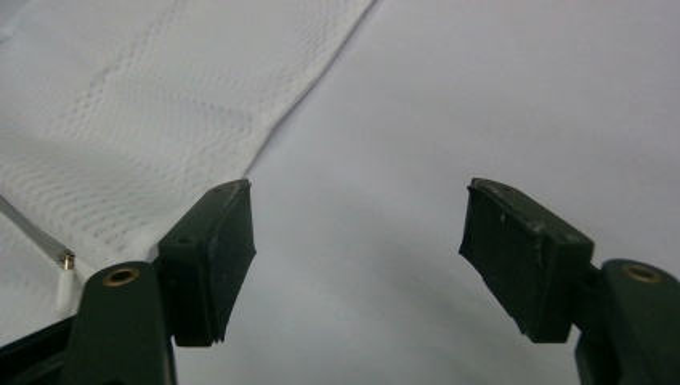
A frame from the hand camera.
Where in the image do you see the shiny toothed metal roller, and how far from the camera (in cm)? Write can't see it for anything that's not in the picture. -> can't see it
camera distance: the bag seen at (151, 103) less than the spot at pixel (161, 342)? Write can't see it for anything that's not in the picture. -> No
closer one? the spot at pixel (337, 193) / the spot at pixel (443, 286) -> spot at pixel (443, 286)
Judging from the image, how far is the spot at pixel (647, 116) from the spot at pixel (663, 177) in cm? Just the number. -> 3.1
